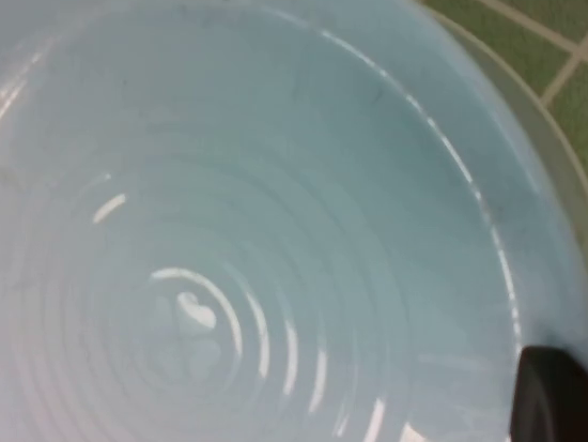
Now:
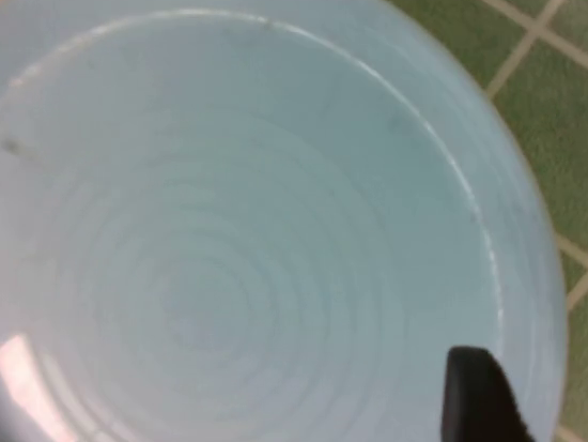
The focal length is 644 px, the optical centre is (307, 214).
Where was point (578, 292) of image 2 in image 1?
out of view
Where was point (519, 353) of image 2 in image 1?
hidden
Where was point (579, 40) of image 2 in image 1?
out of view
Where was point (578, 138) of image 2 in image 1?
out of view
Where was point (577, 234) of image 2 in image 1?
out of view
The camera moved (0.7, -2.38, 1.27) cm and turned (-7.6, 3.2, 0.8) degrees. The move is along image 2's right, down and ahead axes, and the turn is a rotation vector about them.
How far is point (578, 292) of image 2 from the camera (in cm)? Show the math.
Same point in image 1: out of view, so can't triangulate
Estimated depth ≈ 17.7 cm
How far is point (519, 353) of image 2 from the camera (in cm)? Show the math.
Same point in image 1: hidden, so can't triangulate
Estimated depth ≈ 17.4 cm
